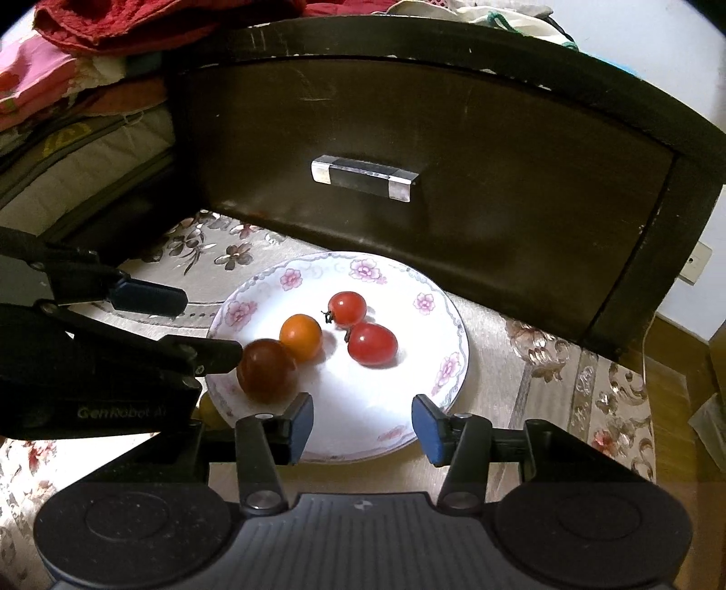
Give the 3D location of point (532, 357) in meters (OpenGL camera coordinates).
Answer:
(0.135, -0.030, -0.248)

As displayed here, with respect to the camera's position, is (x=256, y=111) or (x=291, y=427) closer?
(x=291, y=427)

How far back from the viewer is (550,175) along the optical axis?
19.3cm

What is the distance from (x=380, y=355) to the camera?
22.5cm

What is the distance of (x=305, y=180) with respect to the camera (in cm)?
29.9

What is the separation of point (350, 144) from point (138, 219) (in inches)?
11.37

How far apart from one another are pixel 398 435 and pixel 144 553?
15.6cm

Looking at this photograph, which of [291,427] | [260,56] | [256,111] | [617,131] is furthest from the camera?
[256,111]

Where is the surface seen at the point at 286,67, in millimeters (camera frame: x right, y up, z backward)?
(-67, 214, -220)

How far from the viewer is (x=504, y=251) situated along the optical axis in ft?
0.83

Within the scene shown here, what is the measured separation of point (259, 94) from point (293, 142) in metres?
0.06

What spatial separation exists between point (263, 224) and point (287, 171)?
0.08 metres

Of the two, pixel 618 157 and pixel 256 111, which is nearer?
pixel 618 157

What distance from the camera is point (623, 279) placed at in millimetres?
206

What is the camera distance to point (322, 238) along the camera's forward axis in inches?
13.32

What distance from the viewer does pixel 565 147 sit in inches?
6.85

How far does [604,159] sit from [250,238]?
0.34 m

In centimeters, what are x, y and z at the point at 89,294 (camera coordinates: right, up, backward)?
(-13.6, 1.3, -12.4)

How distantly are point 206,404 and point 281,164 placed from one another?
0.23 m

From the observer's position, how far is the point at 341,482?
18.6 cm

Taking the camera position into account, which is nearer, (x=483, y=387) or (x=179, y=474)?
(x=179, y=474)

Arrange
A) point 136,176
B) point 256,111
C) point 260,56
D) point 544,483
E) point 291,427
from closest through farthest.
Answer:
point 544,483 → point 291,427 → point 260,56 → point 256,111 → point 136,176

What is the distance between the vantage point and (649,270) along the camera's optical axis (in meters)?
0.19
